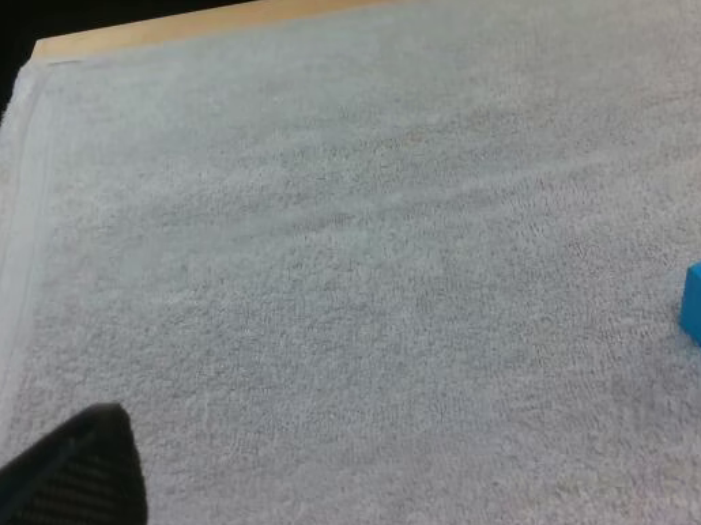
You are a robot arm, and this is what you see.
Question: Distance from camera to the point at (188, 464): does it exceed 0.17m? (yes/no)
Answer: Yes

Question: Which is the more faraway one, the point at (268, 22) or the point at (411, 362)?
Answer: The point at (268, 22)

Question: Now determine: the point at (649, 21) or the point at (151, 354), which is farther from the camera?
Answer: The point at (649, 21)

